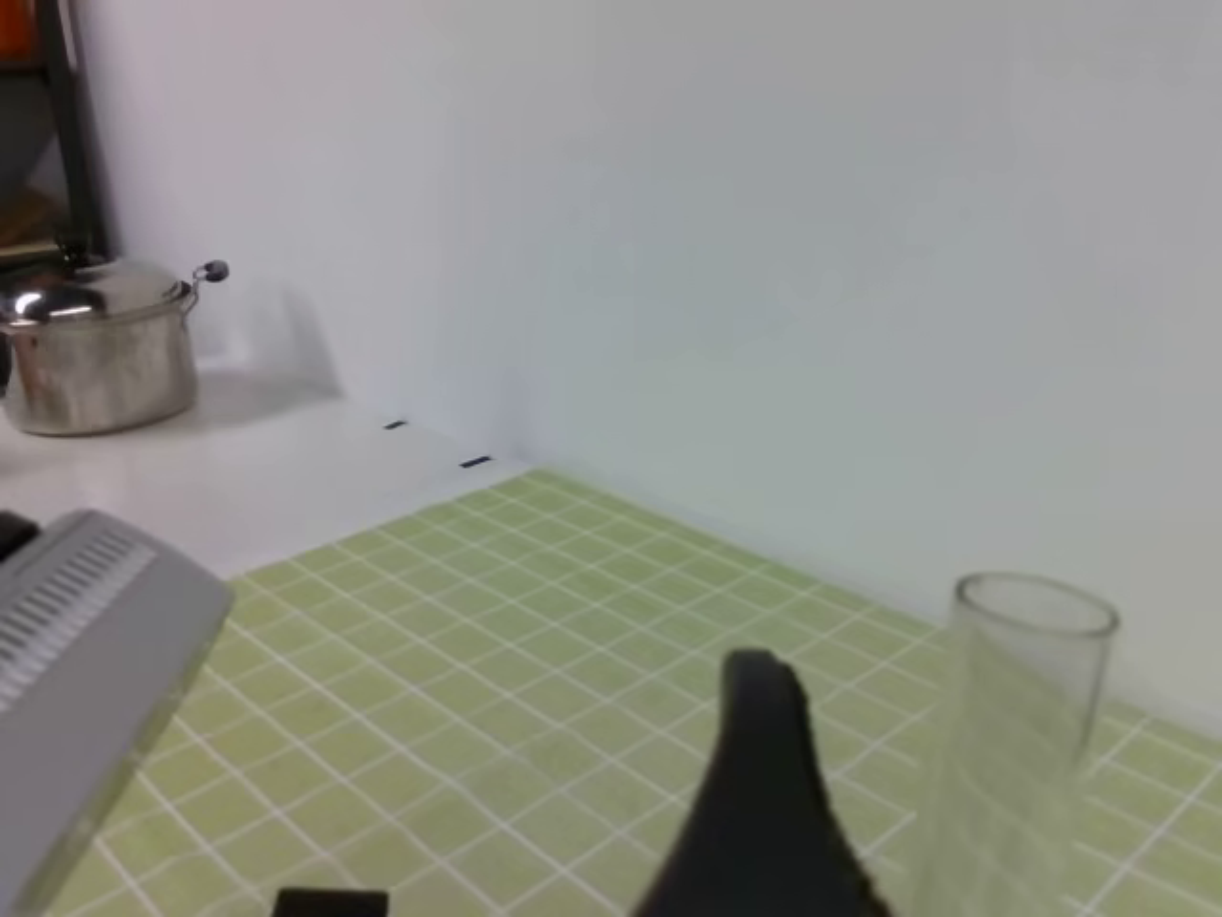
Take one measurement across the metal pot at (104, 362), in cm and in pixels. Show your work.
Physical size ≈ 18.6 cm
Edges: (114, 262), (114, 428)
Size in pixels = 428 - 262 = 166 px
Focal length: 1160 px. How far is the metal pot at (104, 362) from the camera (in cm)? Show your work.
Depth = focal length · physical size / size in pixels = 1160 · 18.6 / 166 = 130.0 cm
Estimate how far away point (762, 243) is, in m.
0.819
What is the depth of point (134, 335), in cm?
120.1
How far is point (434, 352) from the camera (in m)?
1.154
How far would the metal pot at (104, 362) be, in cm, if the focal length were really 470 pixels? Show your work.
Depth = focal length · physical size / size in pixels = 470 · 18.6 / 166 = 52.7 cm
